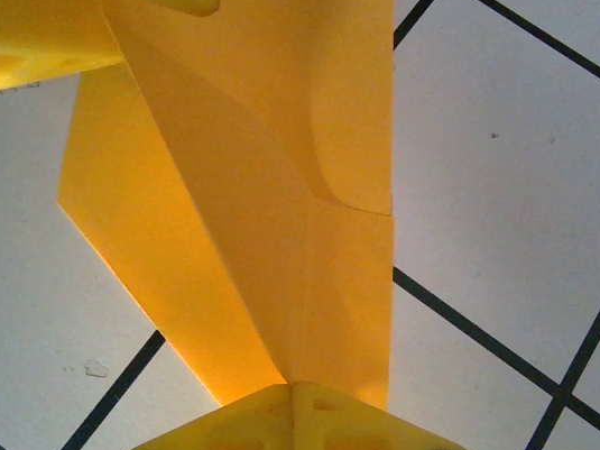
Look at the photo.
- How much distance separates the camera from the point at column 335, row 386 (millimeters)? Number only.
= 115
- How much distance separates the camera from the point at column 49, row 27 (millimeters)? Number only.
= 75
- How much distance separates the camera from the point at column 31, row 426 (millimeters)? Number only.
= 108
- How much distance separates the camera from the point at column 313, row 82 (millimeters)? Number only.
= 139
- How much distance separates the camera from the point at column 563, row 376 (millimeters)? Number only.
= 126
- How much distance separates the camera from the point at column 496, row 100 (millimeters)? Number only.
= 148
